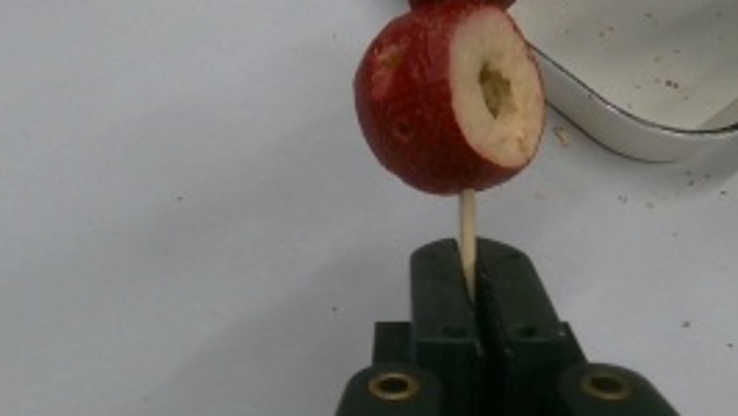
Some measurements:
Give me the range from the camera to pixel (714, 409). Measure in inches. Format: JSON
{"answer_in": 5.0}

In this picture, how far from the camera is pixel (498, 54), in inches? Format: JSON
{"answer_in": 3.0}

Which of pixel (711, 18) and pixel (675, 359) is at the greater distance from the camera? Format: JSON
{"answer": "pixel (711, 18)"}

